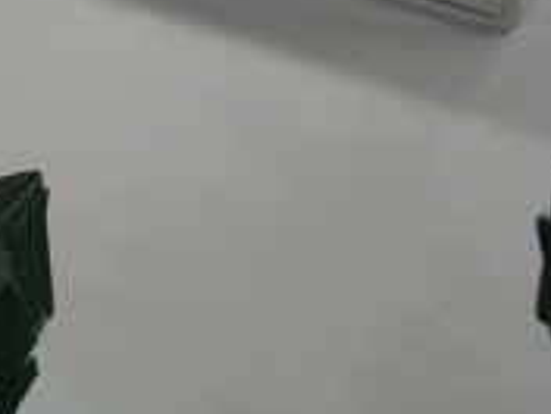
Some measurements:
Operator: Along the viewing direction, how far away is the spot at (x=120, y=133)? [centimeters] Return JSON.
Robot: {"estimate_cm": 22.9}
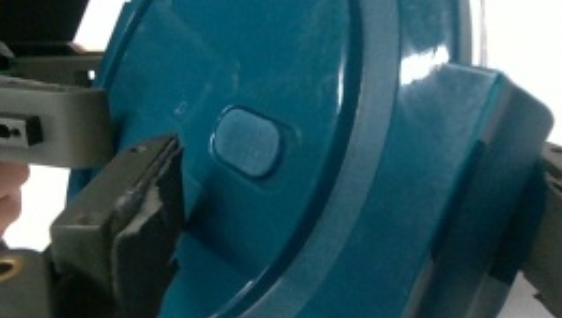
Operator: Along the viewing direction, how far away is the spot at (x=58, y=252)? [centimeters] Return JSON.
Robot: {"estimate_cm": 6.4}
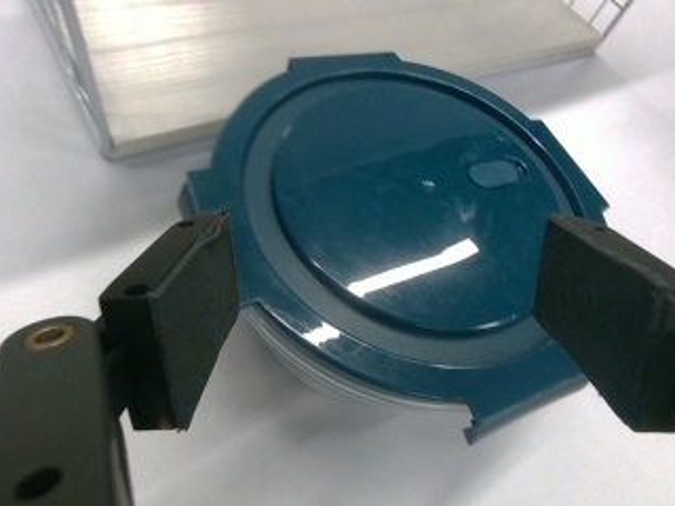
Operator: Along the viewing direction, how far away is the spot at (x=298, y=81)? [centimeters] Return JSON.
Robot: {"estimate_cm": 17.8}
